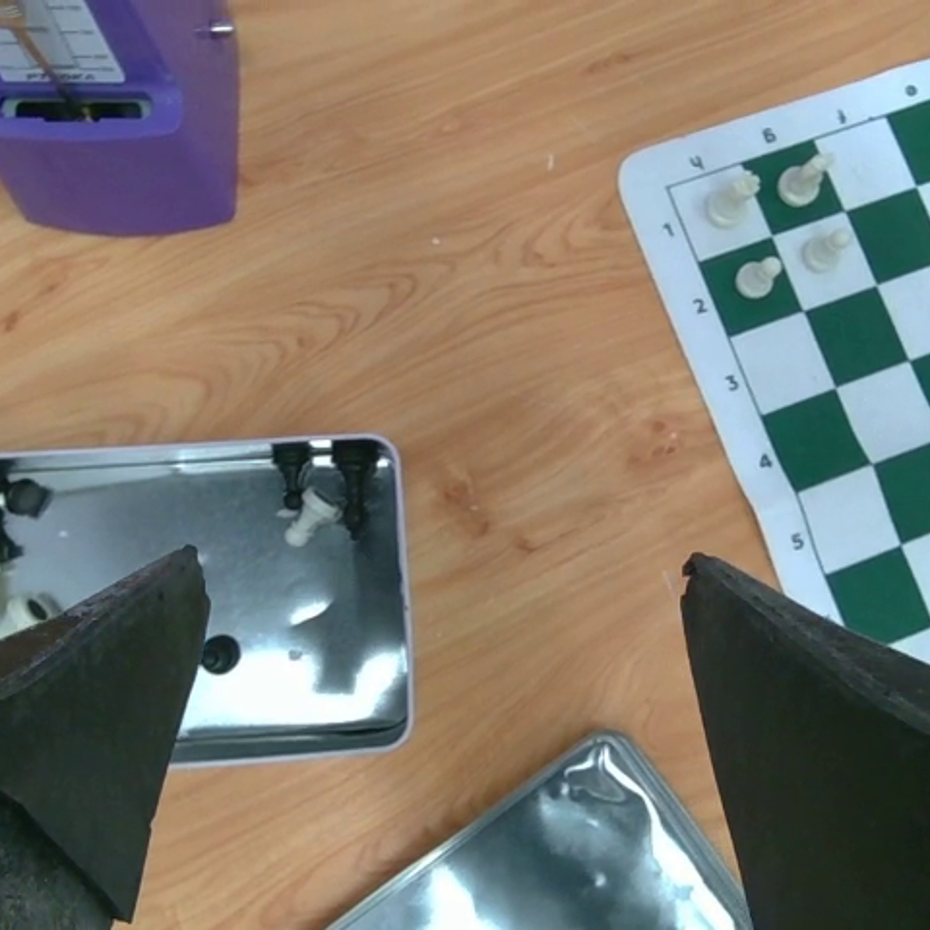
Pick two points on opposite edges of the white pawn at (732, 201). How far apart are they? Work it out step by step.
Actual size: about 2.8 cm
Endpoints: (712, 222), (756, 178)
Size in the image = sqrt((756 - 712)^2 + (222 - 178)^2) = 62 px
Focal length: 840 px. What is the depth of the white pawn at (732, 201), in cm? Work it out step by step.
Distance = focal length * actual size / size in the image = 840 * 2.8 / 62 = 37.9 cm
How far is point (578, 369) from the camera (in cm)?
36.6
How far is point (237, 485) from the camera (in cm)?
35.3
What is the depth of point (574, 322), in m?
0.369
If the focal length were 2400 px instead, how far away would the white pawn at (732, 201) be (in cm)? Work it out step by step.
Distance = focal length * actual size / size in the image = 2400 * 2.8 / 62 = 108.4 cm
